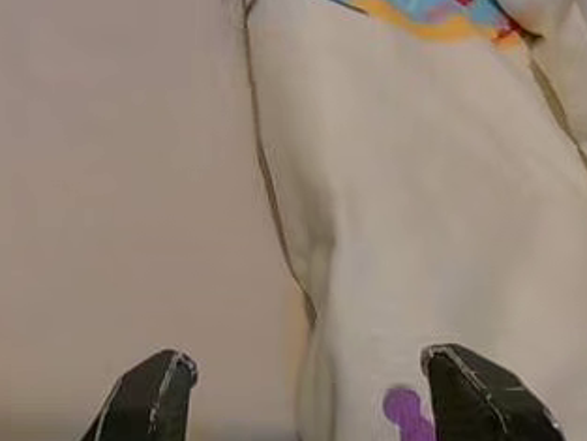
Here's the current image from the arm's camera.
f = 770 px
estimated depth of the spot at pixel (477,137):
32.6 centimetres
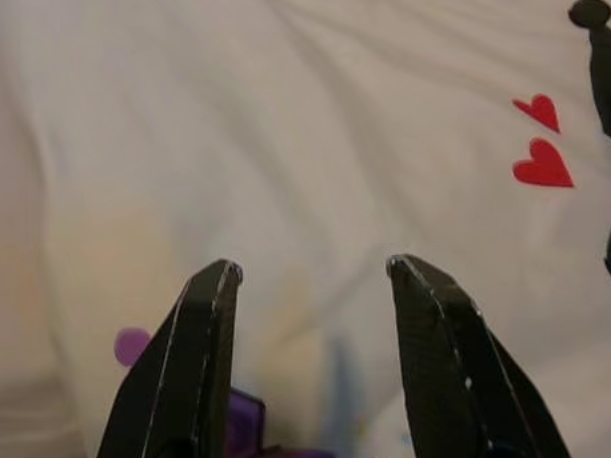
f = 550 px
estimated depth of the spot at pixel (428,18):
27.6 centimetres
